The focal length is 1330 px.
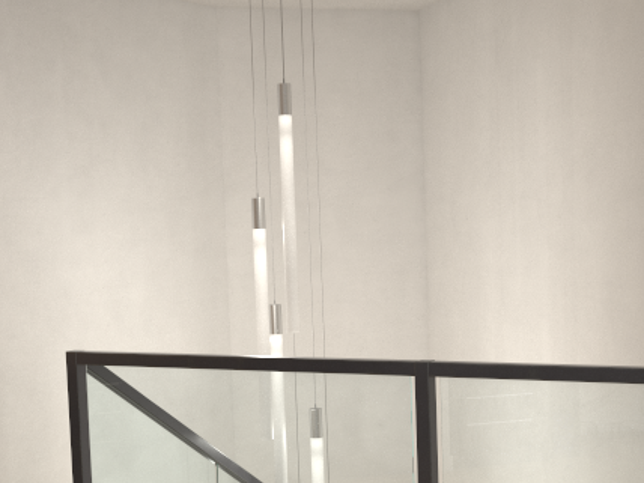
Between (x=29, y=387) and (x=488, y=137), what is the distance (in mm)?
2677

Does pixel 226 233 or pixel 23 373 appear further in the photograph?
pixel 226 233

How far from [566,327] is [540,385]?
1950 millimetres

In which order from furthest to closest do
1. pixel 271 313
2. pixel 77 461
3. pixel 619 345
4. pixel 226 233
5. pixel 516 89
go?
pixel 226 233
pixel 516 89
pixel 271 313
pixel 619 345
pixel 77 461

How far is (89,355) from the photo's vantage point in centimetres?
522

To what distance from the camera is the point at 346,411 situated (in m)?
4.67

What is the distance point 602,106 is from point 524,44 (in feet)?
3.03

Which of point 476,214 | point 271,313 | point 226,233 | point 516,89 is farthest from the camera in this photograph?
point 226,233

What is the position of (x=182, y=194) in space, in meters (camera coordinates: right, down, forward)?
(-0.77, -0.25, 7.50)

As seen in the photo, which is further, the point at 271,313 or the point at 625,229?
the point at 271,313

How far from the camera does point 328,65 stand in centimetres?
800

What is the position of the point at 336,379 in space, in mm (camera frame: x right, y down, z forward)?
(51, 488, 4685)

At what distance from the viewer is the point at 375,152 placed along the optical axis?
26.5 feet

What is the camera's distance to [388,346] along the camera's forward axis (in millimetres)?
8105

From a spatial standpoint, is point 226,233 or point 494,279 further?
point 226,233

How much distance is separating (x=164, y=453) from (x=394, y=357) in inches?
126

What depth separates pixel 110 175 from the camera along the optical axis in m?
6.98

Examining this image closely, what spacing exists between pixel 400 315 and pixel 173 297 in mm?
1486

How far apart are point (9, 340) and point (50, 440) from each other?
562 mm

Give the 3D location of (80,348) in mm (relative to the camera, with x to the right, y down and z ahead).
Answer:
(-1206, 538, 6743)

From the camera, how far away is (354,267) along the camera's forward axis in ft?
26.4

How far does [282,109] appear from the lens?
5992mm

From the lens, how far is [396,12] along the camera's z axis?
809cm
